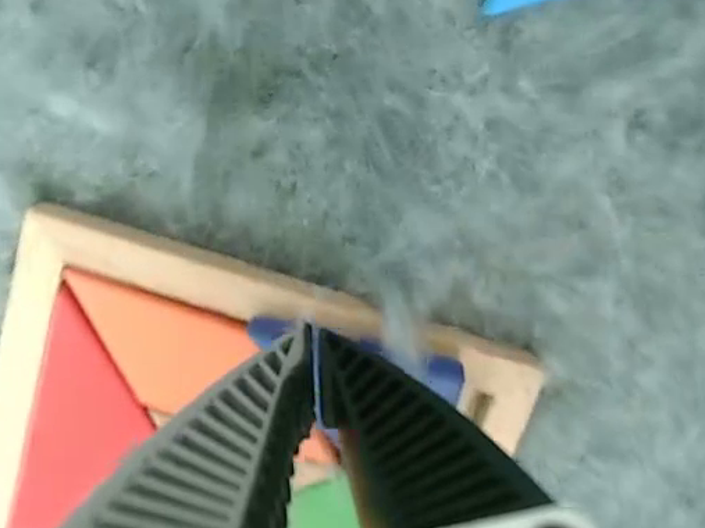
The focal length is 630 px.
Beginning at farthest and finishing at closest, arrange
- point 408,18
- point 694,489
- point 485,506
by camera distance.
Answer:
point 694,489 > point 408,18 > point 485,506

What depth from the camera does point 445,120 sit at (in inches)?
5.42

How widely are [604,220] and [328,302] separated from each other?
6.5 cm

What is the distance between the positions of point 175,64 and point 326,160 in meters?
0.038

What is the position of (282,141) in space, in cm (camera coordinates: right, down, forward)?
(-1.5, -2.7, 14.1)

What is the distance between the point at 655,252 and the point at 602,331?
22 mm

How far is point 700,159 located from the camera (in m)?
0.137

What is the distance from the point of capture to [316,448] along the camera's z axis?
14.7 cm

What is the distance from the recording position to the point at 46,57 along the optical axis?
0.139 metres

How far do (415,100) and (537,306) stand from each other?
55mm

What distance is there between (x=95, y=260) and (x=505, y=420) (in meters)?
0.099

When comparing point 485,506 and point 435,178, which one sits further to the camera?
point 435,178

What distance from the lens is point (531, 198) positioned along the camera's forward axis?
14.0 centimetres

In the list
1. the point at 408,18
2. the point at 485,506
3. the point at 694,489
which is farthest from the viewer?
the point at 694,489

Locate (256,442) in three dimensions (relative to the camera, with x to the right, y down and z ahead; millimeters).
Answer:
(-14, 27, 95)

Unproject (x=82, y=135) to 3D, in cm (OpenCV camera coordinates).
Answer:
(-6.0, -2.8, 14.2)

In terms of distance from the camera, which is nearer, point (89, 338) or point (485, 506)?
point (485, 506)

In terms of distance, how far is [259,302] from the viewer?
0.140 meters

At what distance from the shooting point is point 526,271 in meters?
0.144

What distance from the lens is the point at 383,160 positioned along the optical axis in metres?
0.140

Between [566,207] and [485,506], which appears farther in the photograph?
[566,207]

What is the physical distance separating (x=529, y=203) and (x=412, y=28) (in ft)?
0.151

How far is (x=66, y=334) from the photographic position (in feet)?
0.474
